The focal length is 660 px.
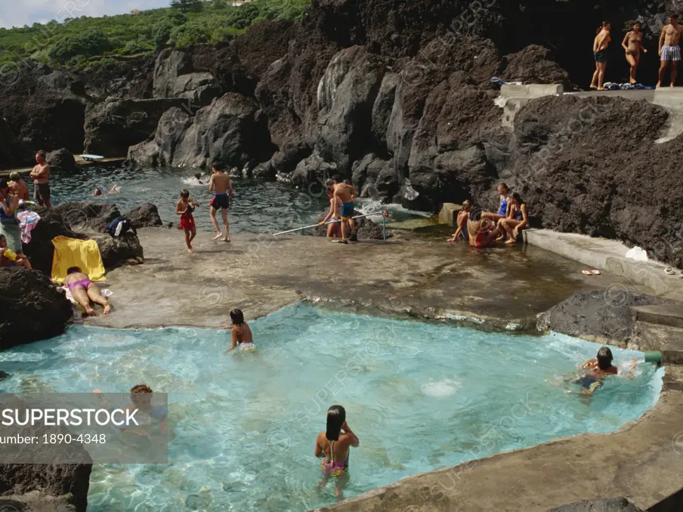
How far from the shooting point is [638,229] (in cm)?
1220

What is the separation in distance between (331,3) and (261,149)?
359 inches

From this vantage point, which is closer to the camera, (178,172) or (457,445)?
(457,445)

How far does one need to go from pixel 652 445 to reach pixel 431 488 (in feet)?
7.41

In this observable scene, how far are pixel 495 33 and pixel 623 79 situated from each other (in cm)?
469

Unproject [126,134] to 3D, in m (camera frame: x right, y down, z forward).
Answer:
(-14.20, -8.01, 43.32)

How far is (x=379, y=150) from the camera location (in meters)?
27.2

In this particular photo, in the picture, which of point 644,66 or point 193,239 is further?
point 644,66

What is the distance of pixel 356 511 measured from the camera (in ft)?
17.7

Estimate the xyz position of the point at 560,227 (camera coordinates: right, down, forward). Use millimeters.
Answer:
(4876, -630, 14679)

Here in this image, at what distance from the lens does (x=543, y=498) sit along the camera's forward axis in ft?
17.9

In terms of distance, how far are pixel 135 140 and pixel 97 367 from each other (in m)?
37.2

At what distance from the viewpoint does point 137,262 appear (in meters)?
13.1

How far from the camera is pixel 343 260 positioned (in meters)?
13.0

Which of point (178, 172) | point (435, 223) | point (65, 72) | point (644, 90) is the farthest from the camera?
point (65, 72)

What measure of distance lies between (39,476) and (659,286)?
9.23 metres

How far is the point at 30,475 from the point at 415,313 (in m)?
6.08

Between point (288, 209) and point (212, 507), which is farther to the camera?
point (288, 209)

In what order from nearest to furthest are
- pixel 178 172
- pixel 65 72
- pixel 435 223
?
pixel 435 223, pixel 178 172, pixel 65 72

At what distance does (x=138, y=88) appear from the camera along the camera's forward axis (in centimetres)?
4915

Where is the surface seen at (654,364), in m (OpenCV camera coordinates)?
(4.00, 1.38, 8.45)

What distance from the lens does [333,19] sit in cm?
3234

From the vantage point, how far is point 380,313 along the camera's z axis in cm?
1049
